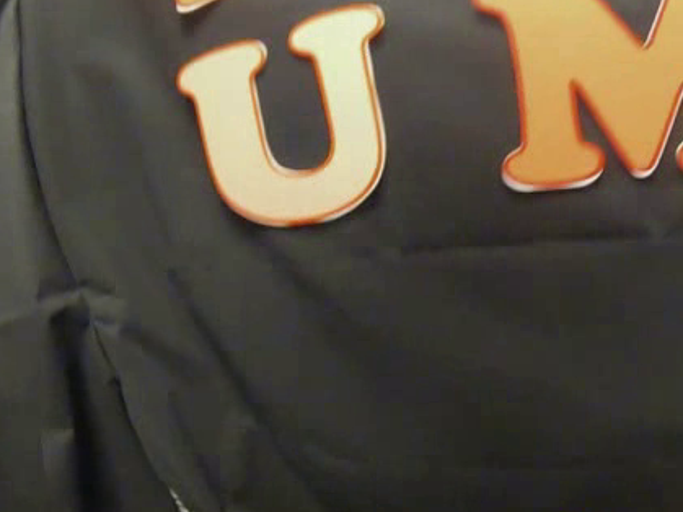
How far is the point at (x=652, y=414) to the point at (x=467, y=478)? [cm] It comes to 28.7 centimetres.
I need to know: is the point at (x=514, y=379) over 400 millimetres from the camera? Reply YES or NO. YES
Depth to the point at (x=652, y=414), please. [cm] 55.8 centimetres from the camera.
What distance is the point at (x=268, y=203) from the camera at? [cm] Close to 71.7 centimetres.
